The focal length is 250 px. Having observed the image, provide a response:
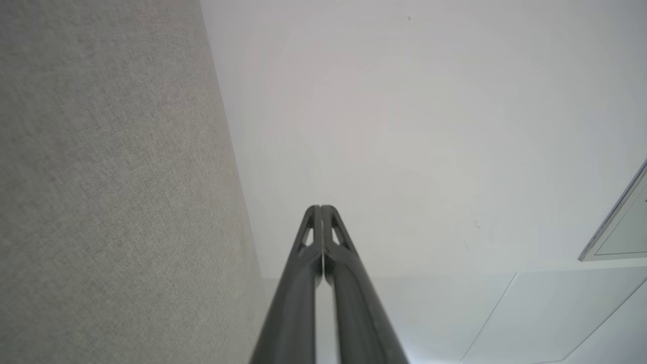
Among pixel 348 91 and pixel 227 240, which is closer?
pixel 227 240

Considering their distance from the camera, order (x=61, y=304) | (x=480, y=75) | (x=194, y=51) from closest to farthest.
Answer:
(x=61, y=304) → (x=194, y=51) → (x=480, y=75)

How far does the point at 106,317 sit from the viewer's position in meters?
0.163

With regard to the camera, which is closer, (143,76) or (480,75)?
(143,76)

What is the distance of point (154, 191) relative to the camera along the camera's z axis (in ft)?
0.695

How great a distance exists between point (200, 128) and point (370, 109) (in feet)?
1.133

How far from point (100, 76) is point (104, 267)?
0.130 m

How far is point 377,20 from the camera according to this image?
0.452 meters

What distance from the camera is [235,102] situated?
1.806 ft

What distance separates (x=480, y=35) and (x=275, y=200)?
576 mm

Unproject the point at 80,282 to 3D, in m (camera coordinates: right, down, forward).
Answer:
(-0.148, 0.069, 0.146)

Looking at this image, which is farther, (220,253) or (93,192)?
(220,253)

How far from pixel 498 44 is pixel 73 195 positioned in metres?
0.612

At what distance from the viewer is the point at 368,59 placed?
0.483 m

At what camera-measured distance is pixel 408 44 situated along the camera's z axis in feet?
1.525

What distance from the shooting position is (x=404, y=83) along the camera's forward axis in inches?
19.62

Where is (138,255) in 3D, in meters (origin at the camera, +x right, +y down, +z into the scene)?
(-0.144, 0.067, 0.191)

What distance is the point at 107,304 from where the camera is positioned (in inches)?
6.45

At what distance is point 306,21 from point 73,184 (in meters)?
0.439

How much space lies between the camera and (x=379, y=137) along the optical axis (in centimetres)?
55.6

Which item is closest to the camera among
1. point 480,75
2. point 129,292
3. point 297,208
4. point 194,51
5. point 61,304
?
point 61,304

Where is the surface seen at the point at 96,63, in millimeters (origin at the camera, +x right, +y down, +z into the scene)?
(-153, -72, 164)

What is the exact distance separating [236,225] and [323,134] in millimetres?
270
